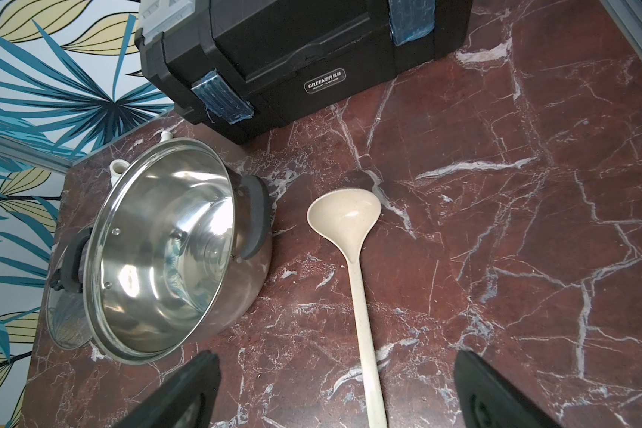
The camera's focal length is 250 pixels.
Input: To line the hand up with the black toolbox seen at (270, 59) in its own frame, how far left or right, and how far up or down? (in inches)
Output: 3.1in left / 4.5in up
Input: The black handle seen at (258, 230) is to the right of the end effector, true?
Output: No
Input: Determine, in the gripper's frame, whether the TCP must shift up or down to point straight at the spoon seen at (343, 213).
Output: Down
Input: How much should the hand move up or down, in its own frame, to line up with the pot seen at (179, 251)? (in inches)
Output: 6.0in down
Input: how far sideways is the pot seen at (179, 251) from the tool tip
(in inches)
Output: 10.6in left
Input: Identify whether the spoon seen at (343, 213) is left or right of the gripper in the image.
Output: Right
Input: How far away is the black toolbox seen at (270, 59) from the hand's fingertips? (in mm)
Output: Around 326mm
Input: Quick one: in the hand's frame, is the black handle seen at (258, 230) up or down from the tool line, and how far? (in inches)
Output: 1.3in down
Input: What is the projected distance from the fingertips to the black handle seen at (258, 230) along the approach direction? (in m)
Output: Around 0.155m
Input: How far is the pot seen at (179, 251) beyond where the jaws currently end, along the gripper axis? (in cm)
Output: Around 30.3cm
